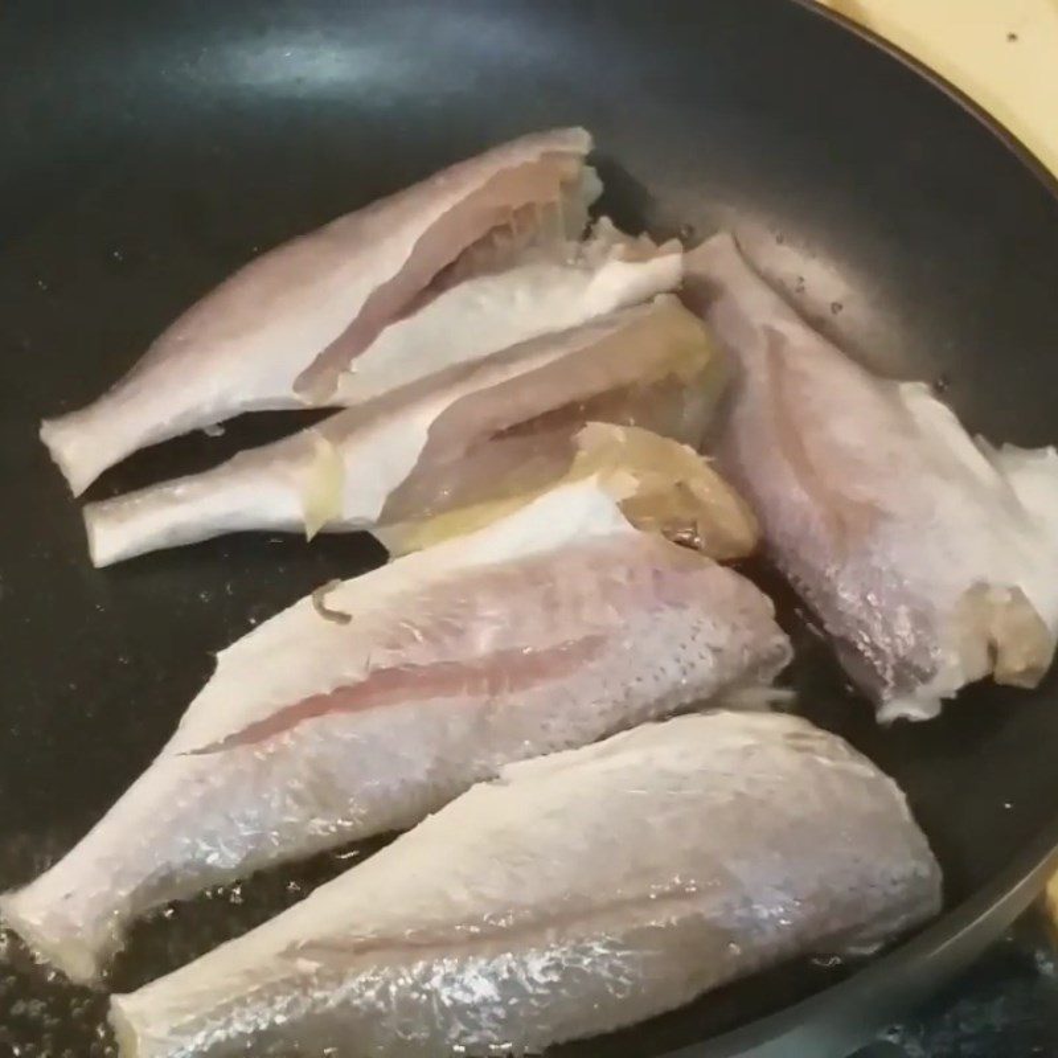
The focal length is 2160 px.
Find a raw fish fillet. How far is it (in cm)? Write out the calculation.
Location: (434, 438)
Edge pixels: (90, 544), (709, 348)
Size in the image = sqrt((709 - 90)**2 + (544 - 348)**2) = 649 px
True size ~ 13.0 cm
Depth = focal length * true size / size in the image = 2160 * 13.0 / 649 = 43.3 cm
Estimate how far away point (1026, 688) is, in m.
0.414
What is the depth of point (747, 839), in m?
0.379
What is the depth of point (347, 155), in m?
0.499
